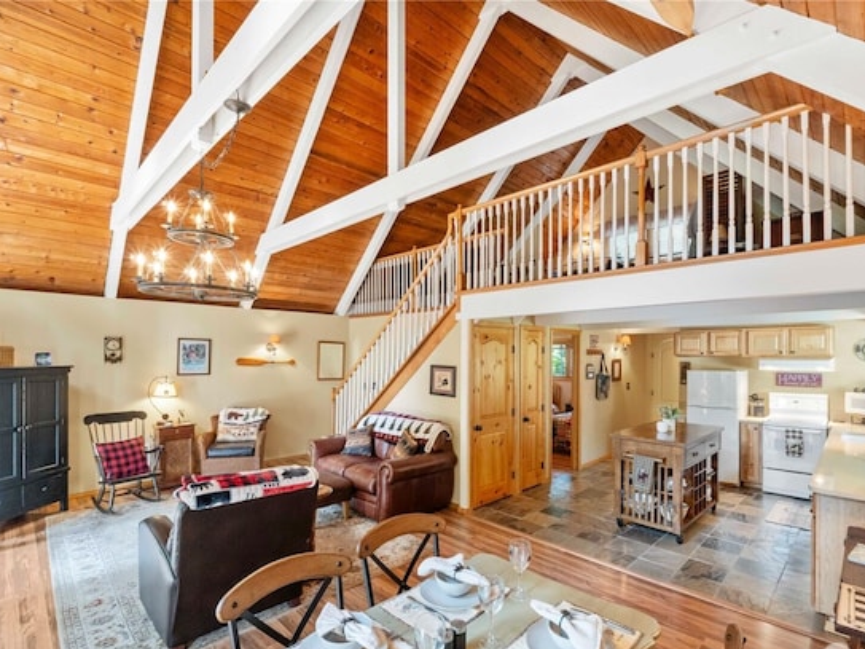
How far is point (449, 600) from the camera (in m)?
1.812
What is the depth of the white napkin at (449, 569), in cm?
189.0
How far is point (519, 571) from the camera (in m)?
1.852
